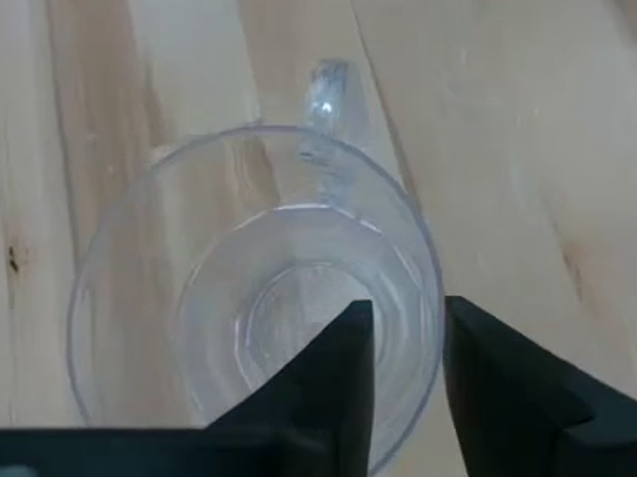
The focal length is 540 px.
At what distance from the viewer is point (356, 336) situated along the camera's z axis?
86mm

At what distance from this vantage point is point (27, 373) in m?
0.19

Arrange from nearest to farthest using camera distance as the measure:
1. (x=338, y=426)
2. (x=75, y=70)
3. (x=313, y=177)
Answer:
1. (x=338, y=426)
2. (x=313, y=177)
3. (x=75, y=70)

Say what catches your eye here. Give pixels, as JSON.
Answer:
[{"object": "clear glass cup", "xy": [258, 298]}]

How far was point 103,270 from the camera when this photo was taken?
0.20 metres

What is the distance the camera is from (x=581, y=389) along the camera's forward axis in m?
0.07

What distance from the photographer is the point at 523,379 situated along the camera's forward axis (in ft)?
0.22

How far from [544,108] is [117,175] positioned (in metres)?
0.16

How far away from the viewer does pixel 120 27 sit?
0.22m

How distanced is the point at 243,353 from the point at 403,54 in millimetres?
121

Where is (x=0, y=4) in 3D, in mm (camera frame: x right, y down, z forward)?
(-134, -99, 233)

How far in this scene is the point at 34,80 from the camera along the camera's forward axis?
221mm

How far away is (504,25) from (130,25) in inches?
5.77

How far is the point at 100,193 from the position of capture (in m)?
0.20

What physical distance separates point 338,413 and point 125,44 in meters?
0.20

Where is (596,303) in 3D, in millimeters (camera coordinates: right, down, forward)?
(88, 21, 166)

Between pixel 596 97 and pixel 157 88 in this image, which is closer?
pixel 596 97

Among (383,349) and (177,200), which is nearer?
(383,349)
